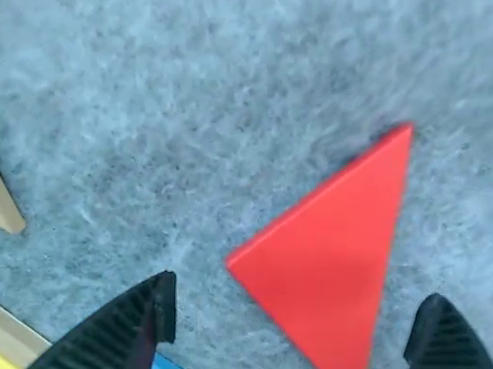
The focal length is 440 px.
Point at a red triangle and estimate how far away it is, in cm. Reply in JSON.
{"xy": [313, 269], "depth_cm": 13.7}
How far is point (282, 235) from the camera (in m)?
0.135
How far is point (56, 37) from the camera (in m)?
0.137
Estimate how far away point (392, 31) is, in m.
0.120
